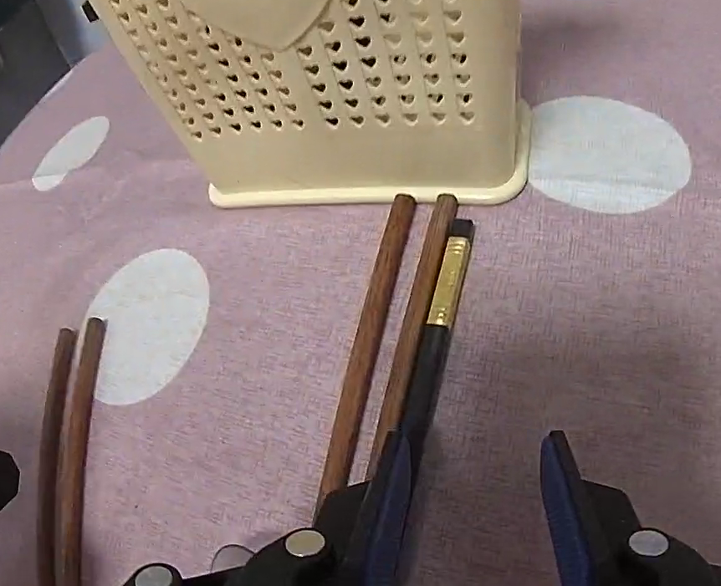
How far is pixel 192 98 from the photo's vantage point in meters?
0.167

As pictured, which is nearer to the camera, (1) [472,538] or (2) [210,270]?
(1) [472,538]

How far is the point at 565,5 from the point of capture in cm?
24.6

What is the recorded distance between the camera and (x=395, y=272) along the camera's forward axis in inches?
6.65

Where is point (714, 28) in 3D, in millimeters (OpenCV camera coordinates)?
(188, -155, 209)

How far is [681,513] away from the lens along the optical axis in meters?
0.104

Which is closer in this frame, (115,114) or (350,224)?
(350,224)

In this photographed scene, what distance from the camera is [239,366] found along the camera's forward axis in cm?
16.8

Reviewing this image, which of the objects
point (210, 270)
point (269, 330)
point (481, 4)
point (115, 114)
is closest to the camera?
point (481, 4)

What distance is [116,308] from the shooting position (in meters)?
0.203

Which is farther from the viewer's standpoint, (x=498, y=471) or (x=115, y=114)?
(x=115, y=114)

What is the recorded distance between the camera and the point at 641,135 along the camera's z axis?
0.176 metres

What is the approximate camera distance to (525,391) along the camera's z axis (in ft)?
0.446

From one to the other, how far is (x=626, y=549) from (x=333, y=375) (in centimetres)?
10.4

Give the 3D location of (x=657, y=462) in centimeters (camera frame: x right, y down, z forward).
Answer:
(7.6, 4.5, 11.3)

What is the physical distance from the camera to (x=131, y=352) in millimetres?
187

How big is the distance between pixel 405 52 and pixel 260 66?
0.151ft

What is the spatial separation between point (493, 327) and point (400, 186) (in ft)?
0.213

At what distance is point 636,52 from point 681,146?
0.075 meters

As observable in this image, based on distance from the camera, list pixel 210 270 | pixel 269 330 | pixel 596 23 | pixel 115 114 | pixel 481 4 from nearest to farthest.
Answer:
pixel 481 4
pixel 269 330
pixel 210 270
pixel 596 23
pixel 115 114

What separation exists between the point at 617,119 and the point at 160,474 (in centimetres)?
21.8

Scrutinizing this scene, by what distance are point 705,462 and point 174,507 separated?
15.8 cm

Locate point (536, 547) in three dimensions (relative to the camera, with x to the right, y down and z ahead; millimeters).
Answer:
(42, 64, 112)
